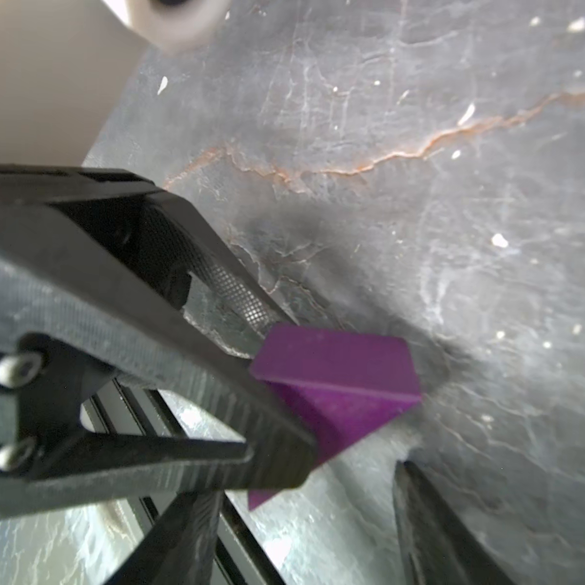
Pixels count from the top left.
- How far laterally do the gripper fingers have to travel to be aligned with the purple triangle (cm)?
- Estimate: 0.8cm right.
